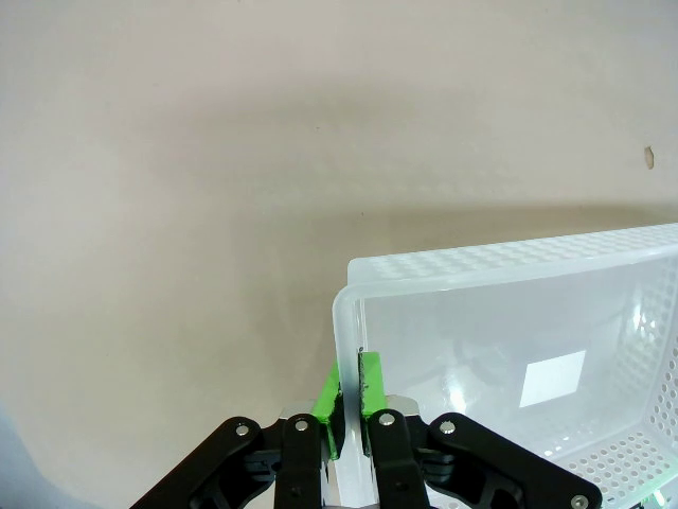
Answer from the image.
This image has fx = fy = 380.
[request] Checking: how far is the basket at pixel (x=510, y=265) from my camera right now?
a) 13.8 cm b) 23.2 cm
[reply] a
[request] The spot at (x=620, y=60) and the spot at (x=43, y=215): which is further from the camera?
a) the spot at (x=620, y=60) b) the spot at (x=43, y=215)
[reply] b
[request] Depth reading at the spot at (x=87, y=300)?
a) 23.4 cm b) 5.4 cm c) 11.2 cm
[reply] a
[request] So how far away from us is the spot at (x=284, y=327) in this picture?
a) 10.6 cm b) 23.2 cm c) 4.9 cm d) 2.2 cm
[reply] b
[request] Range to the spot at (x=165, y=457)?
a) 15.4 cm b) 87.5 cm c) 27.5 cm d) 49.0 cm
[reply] c
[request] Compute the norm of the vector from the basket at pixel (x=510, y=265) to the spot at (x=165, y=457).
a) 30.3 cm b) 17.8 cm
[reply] a
